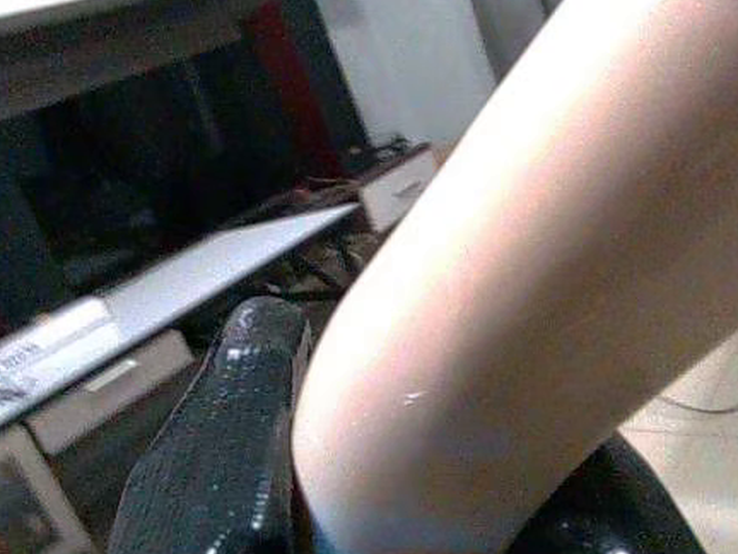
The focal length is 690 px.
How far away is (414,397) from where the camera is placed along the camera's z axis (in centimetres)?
5.8

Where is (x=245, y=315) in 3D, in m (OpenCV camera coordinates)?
(-0.018, 0.005, 0.098)

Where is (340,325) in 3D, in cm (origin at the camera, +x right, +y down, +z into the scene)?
(-0.3, 0.5, 6.6)

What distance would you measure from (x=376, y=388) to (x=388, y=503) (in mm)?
10

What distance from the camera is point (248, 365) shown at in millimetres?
70

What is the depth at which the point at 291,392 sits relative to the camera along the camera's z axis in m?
0.067

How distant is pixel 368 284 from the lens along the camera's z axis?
2.54 inches

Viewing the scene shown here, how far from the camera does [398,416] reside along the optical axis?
0.191 feet

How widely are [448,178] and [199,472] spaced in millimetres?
32

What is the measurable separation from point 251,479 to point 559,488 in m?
0.026

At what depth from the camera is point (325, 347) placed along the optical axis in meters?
0.065

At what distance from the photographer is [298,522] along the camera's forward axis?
0.202ft

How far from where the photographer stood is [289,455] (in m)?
0.061

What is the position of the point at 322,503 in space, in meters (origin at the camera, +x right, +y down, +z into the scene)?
(-0.004, 0.020, 0.061)

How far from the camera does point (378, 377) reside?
5.8 centimetres
